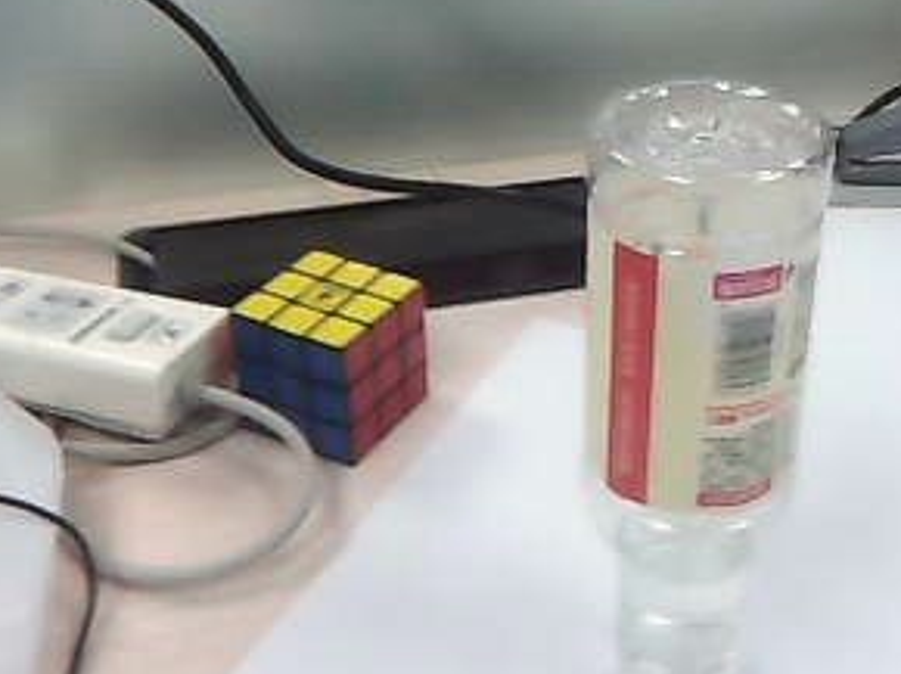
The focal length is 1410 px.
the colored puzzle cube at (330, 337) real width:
0.079 meters
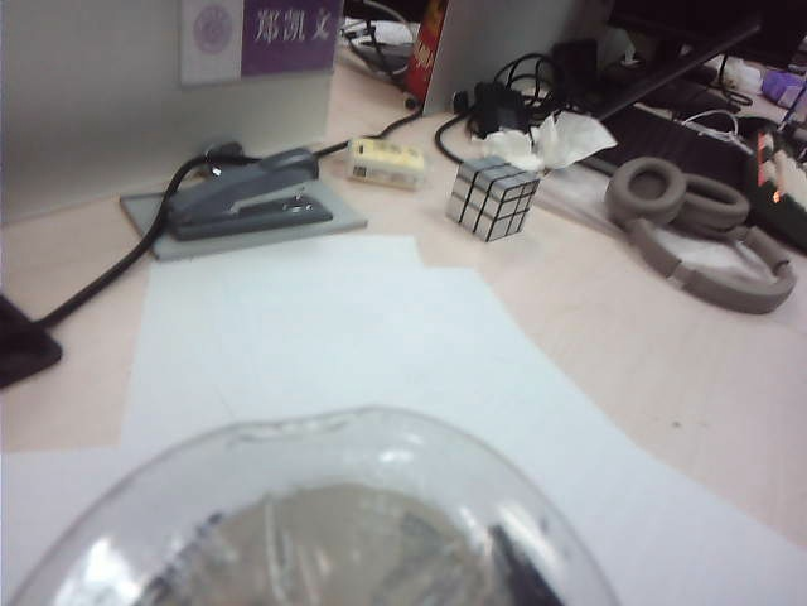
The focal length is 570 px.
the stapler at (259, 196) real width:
0.049 meters
